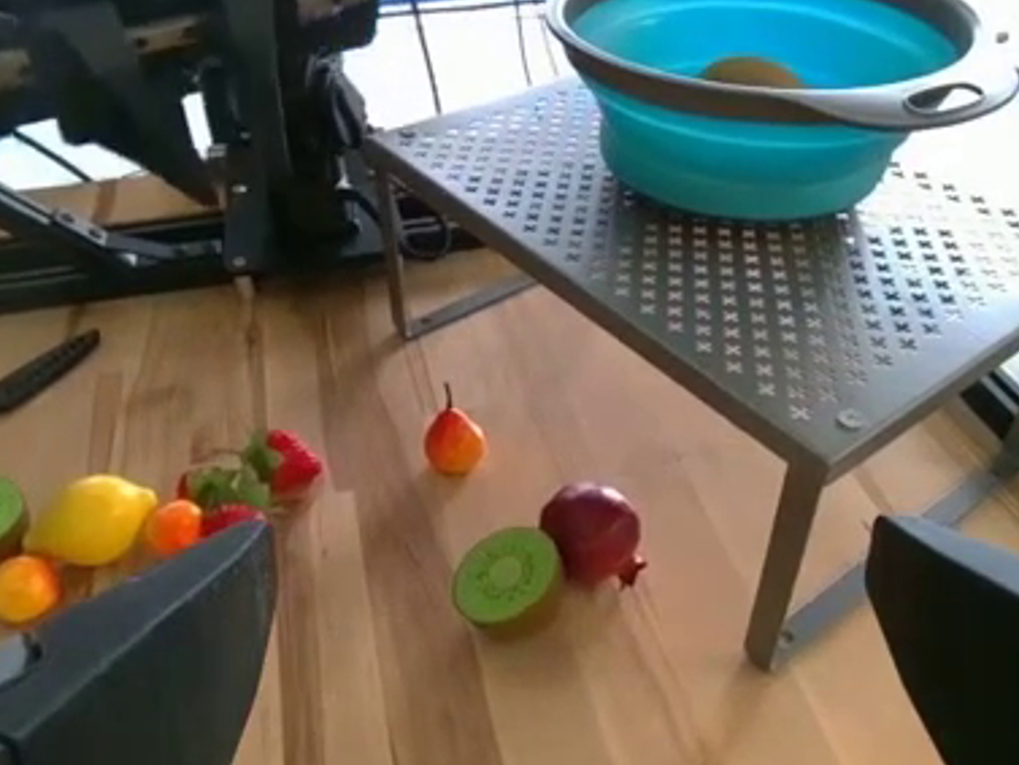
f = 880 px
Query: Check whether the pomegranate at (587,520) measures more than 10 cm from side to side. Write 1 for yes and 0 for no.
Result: 0
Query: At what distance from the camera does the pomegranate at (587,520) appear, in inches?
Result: Around 15.8 in.
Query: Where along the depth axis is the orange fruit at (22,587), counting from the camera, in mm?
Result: Looks like 397 mm.
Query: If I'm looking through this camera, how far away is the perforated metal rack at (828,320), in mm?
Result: Approximately 355 mm.
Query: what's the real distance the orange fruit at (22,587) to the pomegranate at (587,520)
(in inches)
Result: Estimated: 10.2 in.
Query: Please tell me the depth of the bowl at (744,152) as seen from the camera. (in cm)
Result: Looks like 35.6 cm.
